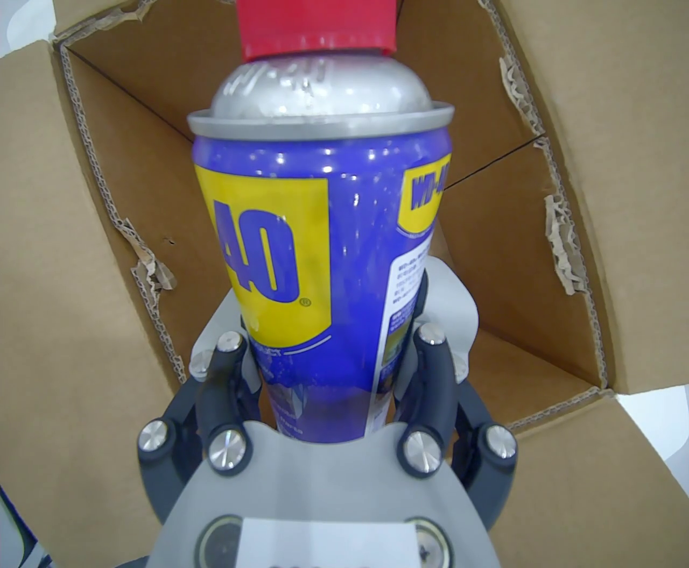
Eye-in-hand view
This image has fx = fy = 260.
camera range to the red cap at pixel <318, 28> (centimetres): 4.7
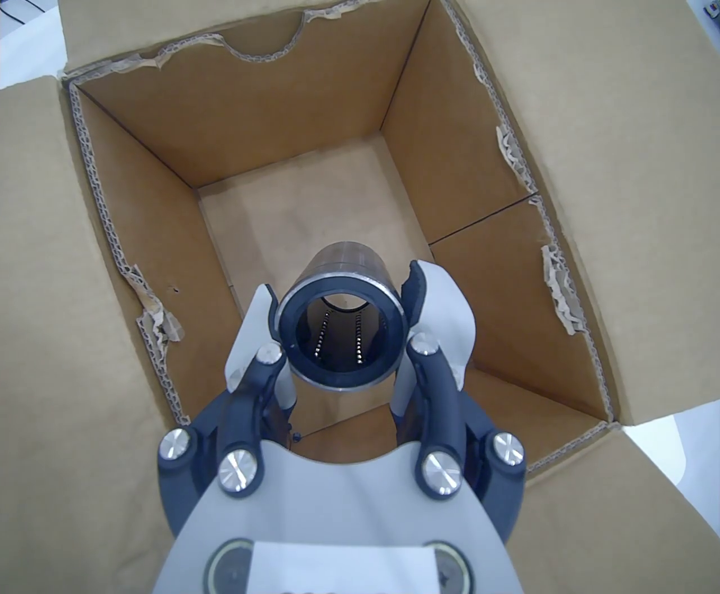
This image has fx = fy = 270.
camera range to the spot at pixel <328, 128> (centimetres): 25.9
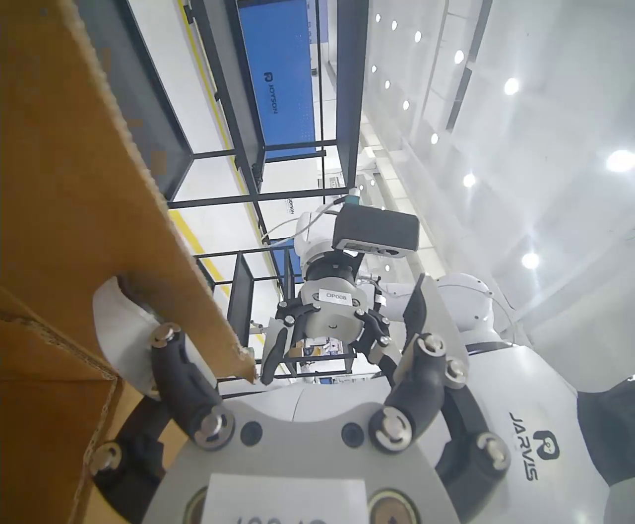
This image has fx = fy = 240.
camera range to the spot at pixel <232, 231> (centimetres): 267.1
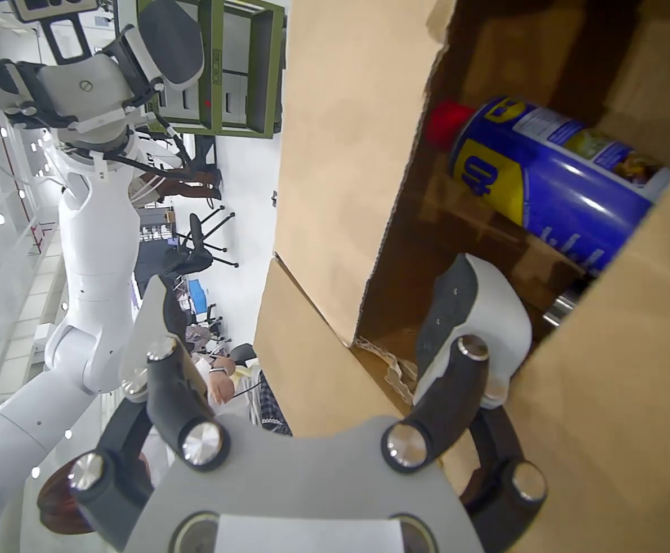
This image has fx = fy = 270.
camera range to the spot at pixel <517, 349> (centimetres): 8.0
